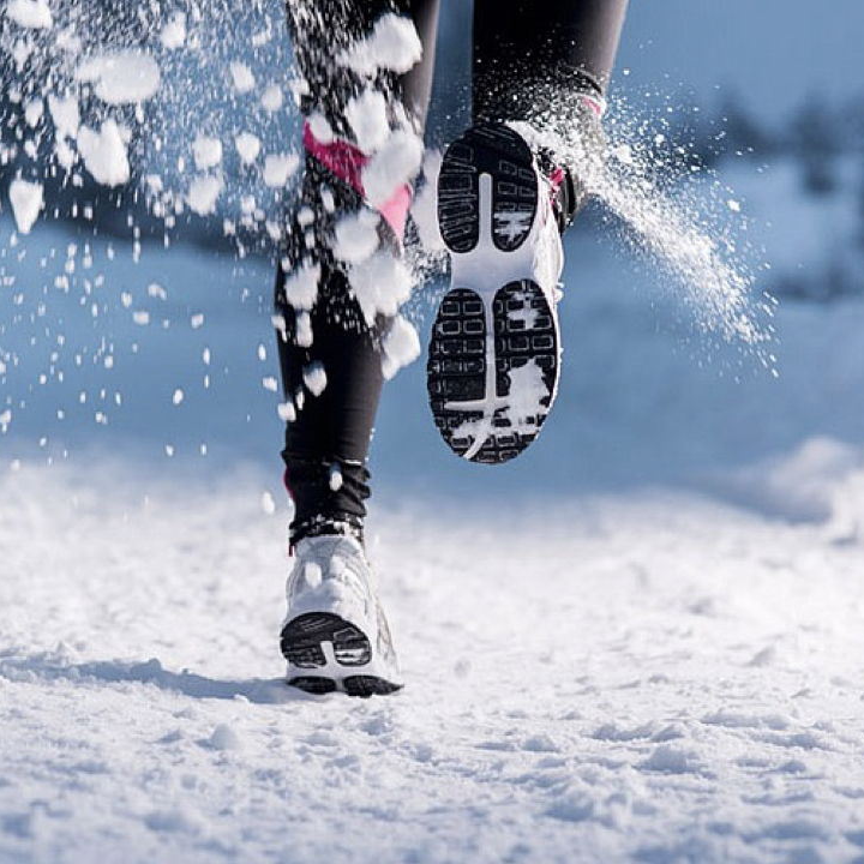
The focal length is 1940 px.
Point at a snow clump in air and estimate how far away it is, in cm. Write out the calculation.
Pixel: (121, 77)
Edges: (75, 73), (160, 81)
Size in pixels = √((160 - 75)² + (81 - 73)²) = 85 px
True size ≈ 6.9 cm
Depth = focal length × true size / size in pixels = 1940 × 6.9 / 85 = 157.5 cm
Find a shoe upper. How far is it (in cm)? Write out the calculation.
Pixel: (340, 592)
Edges: (300, 540), (397, 673)
Size in pixels = √((397 - 300)² + (673 - 540)²) = 165 px
True size ≈ 13.0 cm
Depth = focal length × true size / size in pixels = 1940 × 13.0 / 165 = 152.8 cm
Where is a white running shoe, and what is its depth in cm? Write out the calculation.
Pixel: (495, 298)
Edges: (492, 462), (499, 126)
Size in pixels = √((499 - 492)² + (462 - 126)²) = 336 px
True size ≈ 23.9 cm
Depth = focal length × true size / size in pixels = 1940 × 23.9 / 336 = 138.0 cm
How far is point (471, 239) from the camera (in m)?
1.385
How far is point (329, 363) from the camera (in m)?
1.519
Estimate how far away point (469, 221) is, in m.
1.384
